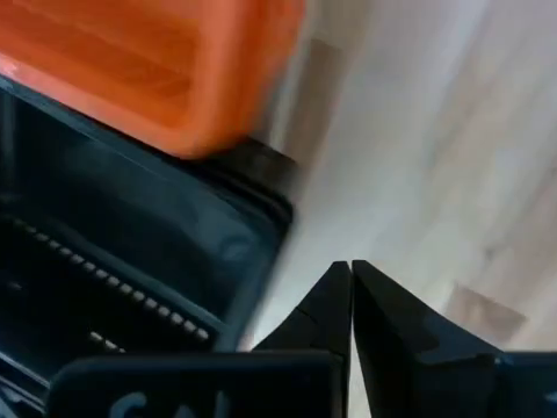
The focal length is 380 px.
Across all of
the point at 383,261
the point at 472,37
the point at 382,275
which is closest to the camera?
the point at 382,275

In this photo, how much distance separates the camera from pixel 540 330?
18.0 centimetres

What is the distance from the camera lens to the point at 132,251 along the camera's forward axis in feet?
0.87

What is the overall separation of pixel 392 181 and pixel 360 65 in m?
0.06

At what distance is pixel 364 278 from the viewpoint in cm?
8.9

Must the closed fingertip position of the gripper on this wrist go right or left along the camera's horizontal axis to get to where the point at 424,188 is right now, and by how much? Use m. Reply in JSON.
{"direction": "right", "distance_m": 0.050}

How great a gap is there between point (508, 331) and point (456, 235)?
2.47 inches

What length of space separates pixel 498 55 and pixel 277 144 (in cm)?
10.8

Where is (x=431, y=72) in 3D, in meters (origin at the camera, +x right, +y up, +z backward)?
(0.066, 0.059, -0.157)

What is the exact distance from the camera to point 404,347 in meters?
0.06

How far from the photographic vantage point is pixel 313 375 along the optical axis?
0.115ft

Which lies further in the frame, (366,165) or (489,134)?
(366,165)

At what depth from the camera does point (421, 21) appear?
0.15m

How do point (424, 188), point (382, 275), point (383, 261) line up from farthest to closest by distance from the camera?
point (383, 261)
point (424, 188)
point (382, 275)

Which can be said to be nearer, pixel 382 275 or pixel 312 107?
pixel 382 275

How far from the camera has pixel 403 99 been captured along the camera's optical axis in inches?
6.51

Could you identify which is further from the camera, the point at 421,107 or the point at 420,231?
the point at 420,231

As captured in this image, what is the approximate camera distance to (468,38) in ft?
0.48

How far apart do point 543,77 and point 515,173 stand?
1.61 inches

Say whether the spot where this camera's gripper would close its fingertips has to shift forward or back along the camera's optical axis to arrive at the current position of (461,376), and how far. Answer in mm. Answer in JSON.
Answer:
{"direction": "back", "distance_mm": 68}

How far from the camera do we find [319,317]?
7.0 cm

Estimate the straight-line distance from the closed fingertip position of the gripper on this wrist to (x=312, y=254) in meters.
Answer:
0.11

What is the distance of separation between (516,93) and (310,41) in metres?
0.09

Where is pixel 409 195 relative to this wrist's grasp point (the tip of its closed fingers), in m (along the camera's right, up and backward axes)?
(0.044, 0.027, -0.073)

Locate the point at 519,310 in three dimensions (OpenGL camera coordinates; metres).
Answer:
(0.124, -0.052, -0.181)

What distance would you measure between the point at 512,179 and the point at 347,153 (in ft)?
0.25

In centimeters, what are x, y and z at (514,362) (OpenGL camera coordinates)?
(2.2, -1.4, -3.3)
